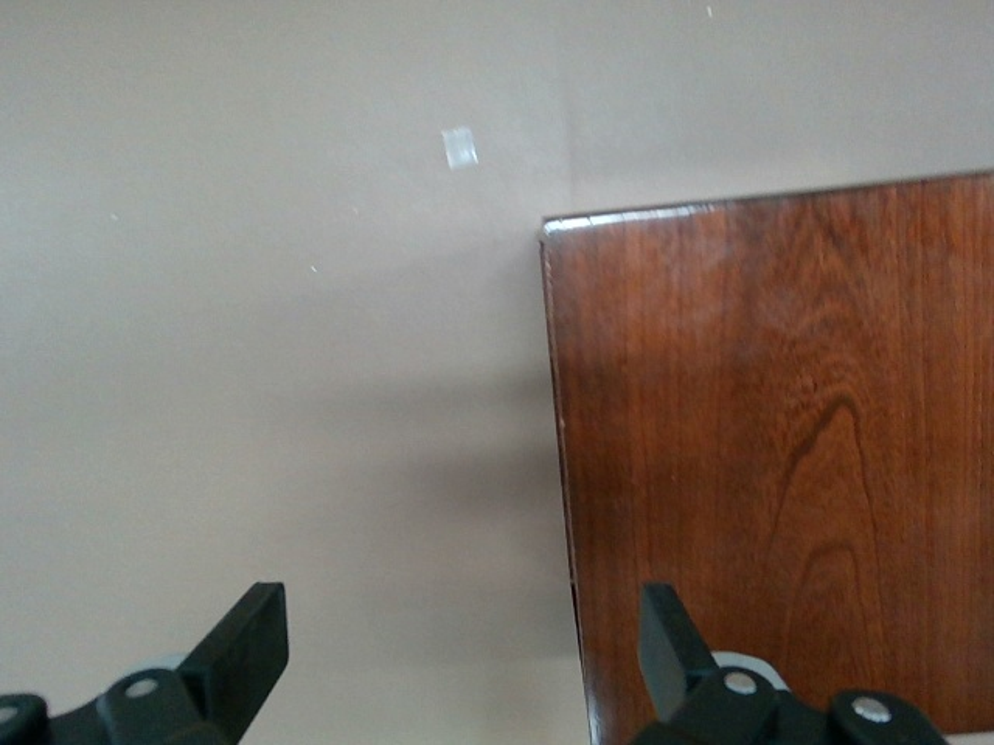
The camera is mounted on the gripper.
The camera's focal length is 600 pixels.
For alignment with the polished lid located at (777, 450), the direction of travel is right.
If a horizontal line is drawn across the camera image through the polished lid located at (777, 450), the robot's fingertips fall below it.
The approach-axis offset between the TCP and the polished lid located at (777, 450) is 178 mm.
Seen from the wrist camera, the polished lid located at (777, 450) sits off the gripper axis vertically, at 6 mm up.
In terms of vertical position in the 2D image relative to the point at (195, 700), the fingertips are further up.
